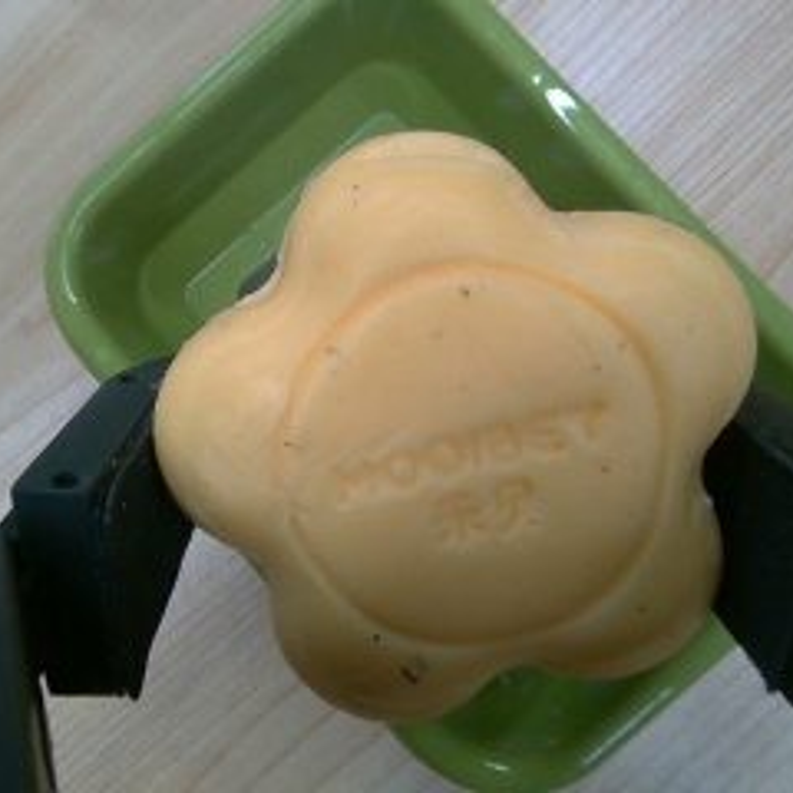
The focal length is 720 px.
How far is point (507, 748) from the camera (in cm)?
11.0
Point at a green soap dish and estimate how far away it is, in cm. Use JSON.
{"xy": [351, 71], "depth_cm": 13.3}
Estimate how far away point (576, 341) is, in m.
0.063
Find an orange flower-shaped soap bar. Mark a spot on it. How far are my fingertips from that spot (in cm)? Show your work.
Where the fingertips would meet: at (414, 409), depth ≈ 11.2 cm
Orange flower-shaped soap bar: at (444, 411), depth ≈ 6.3 cm
Ahead = object depth - fingertip depth = 6.3 - 11.2 = -4.9 cm
Right of the fingertips ≈ -0.2 cm
Down from the fingertips ≈ -0.1 cm
Total distance = √(ahead² + right² + down²) = √((-4.9)² + (-0.2)² + (-0.1)²) = 4.9 cm
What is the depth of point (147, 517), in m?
0.077
